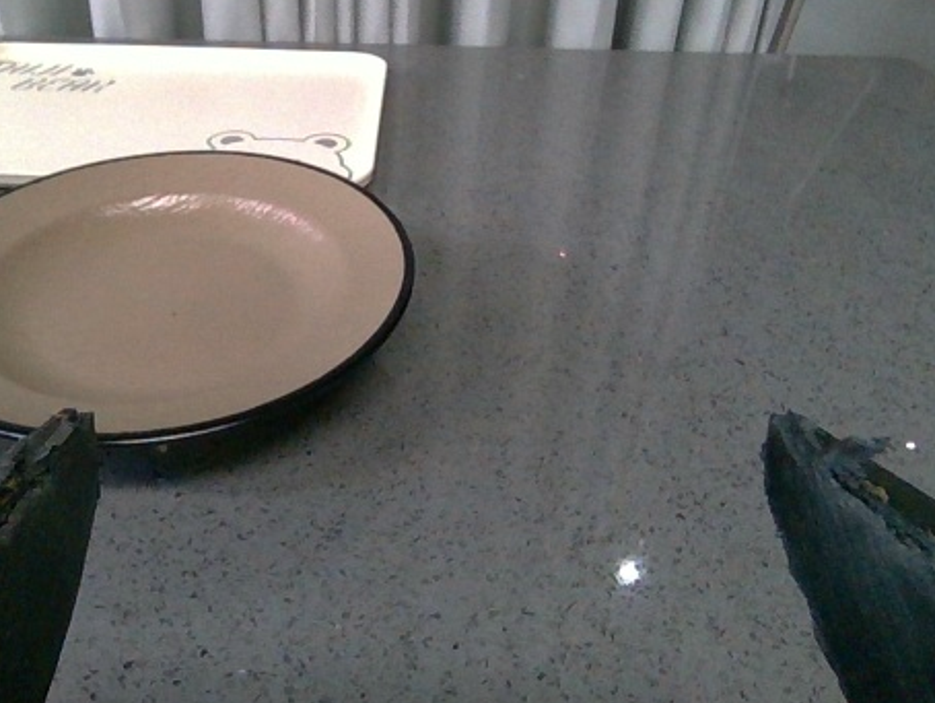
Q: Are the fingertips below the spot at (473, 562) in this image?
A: No.
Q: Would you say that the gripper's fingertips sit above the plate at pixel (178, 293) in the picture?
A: No.
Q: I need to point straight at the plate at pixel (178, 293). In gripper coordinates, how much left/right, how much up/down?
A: It's 8.8 centimetres left and 14.0 centimetres down in the gripper's frame.
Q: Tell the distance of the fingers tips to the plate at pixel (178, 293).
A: I estimate 29.7 centimetres.
